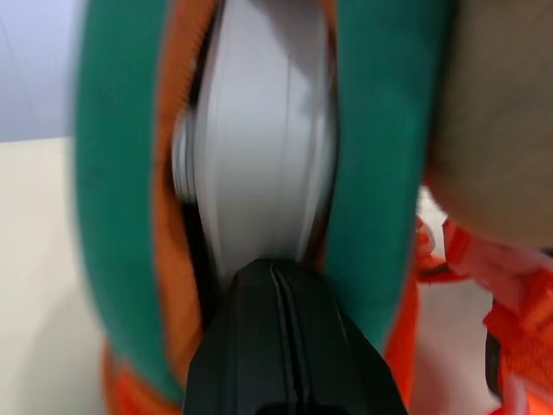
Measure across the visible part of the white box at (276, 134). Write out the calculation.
Actual size ≈ 2.9 cm
Endpoints: (177, 134), (335, 134)
Size in pixels = 335 - 177 = 158 px
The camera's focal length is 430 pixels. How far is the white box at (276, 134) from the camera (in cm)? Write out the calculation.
Distance from the camera = focal length × actual size / size in pixels = 430 × 2.9 / 158 = 7.9 cm
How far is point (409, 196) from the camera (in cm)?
7.4
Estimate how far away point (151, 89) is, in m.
0.070
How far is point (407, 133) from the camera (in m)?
0.071
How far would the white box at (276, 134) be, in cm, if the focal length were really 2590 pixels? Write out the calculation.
Distance from the camera = focal length × actual size / size in pixels = 2590 × 2.9 / 158 = 47.5 cm
